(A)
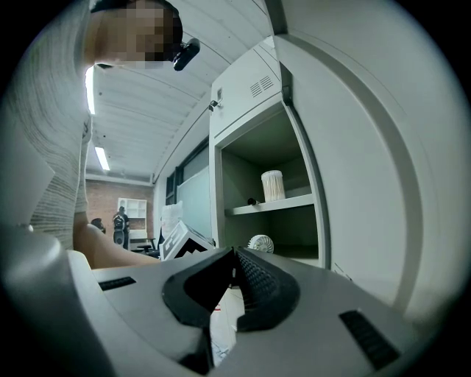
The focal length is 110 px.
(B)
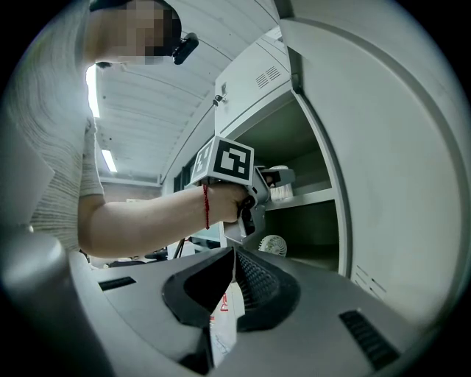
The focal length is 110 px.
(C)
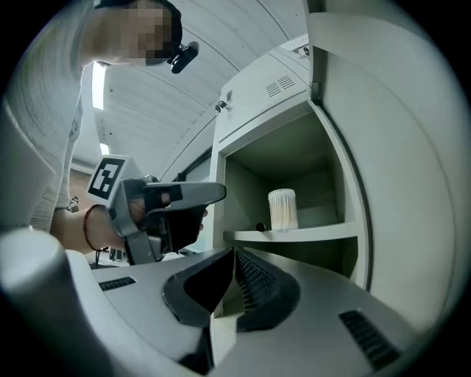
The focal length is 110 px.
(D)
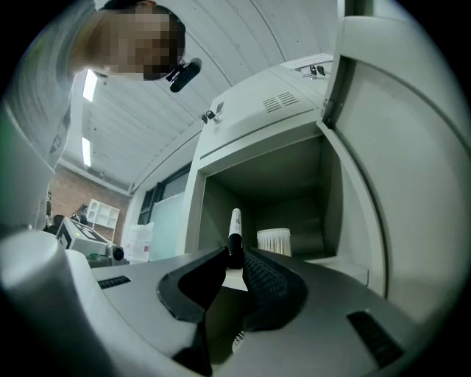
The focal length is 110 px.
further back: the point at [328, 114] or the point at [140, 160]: the point at [140, 160]
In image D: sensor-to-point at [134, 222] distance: 7.6 ft
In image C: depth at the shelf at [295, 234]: 0.6 ft
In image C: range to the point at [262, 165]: 1.4 ft
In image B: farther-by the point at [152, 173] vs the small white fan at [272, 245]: 10.6 ft
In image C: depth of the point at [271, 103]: 0.7 ft
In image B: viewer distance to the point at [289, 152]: 1.6 ft
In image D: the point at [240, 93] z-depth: 1.0 ft
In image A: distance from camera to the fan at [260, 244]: 0.8 ft
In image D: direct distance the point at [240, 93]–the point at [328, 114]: 1.1 ft
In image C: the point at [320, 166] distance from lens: 1.3 ft
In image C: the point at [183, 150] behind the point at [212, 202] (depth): 6.4 ft
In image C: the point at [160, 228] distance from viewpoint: 0.4 ft
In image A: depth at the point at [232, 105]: 1.0 ft
